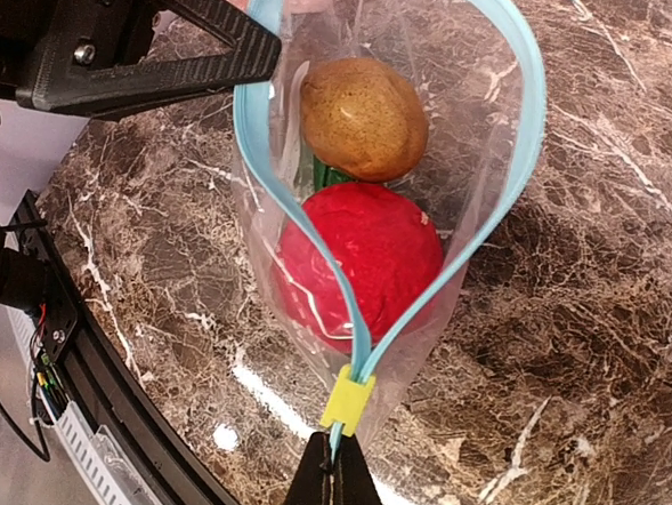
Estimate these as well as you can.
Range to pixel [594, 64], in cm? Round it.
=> 24 centimeters
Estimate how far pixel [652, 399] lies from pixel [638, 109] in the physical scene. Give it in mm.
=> 205 millimeters
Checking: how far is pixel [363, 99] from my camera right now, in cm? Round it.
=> 14 centimeters
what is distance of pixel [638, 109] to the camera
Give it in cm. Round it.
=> 22 centimeters
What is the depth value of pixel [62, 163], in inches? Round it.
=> 18 inches
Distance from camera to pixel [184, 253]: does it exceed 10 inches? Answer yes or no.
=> Yes
